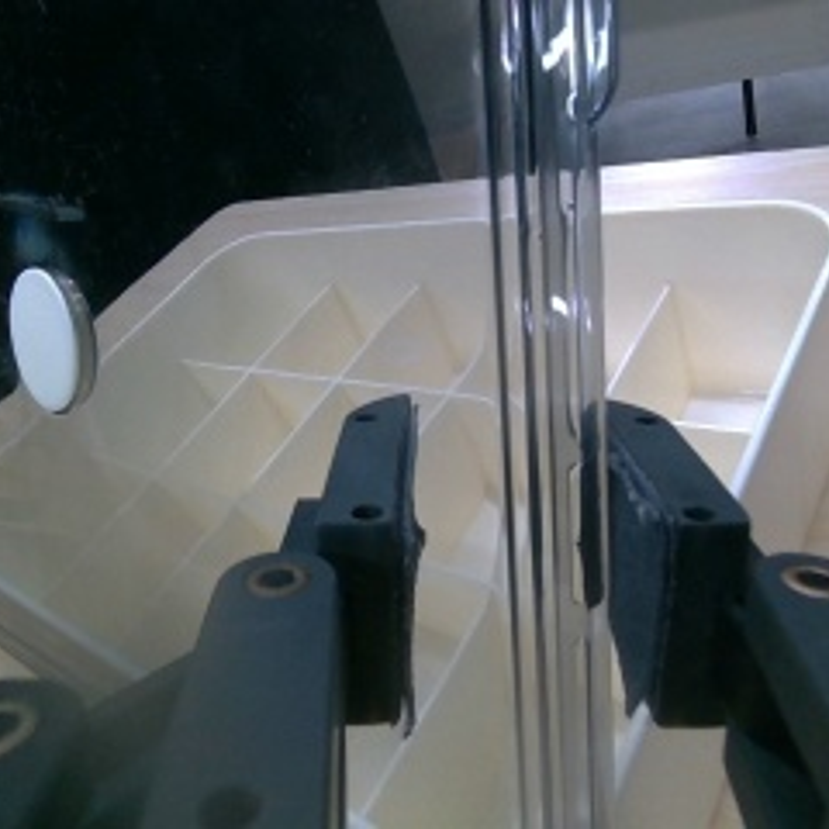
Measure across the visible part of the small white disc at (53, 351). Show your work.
Actual span: about 4.1 cm
Opposite edges: (53, 274), (53, 412)
Apparent span = 412 - 274 = 138 px
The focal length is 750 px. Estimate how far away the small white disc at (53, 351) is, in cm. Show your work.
Depth = focal length * actual span / apparent span = 750 * 4.1 / 138 = 22.3 cm
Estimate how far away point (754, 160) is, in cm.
38.4
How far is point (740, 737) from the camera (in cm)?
7.1
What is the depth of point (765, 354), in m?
0.256
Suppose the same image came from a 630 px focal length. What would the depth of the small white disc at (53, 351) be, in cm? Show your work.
Depth = focal length * actual span / apparent span = 630 * 4.1 / 138 = 18.7 cm
